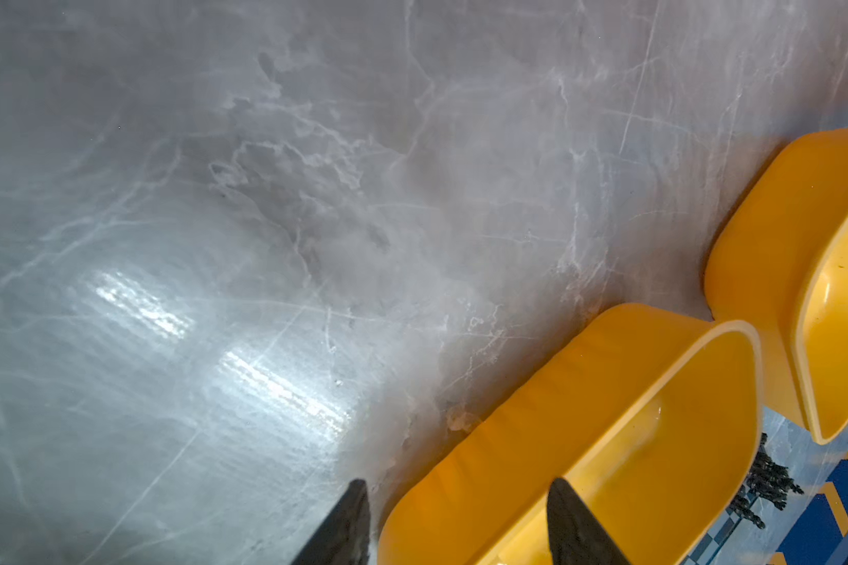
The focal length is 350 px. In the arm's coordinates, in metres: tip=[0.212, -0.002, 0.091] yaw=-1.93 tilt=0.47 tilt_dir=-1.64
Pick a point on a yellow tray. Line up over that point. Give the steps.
Yellow tray: at (635, 371)
Spot straight below the gripper: (379, 362)
Offset right in the image ≈ 0.107 m
Offset up in the image ≈ -0.005 m
Image right, in the arm's axes = (cos(yaw), sin(yaw)) = (cos(-1.93), sin(-1.93)) = (-0.352, -0.936)
Image up, in the arm's axes = (-sin(yaw), cos(yaw)) = (0.936, -0.352)
Move = offset right · image right + offset up · image up = 0.107 · (-0.352, -0.936) + (-0.005) · (0.936, -0.352) = (-0.042, -0.098) m
Goal = tip + move = (0.212, -0.002) + (-0.042, -0.098) = (0.170, -0.100) m
Length of the move = √((-0.042)² + (-0.098)²) = 0.107 m
Lined up before the move (within 0.02 m)? 0.107 ≥ 0.02, so no
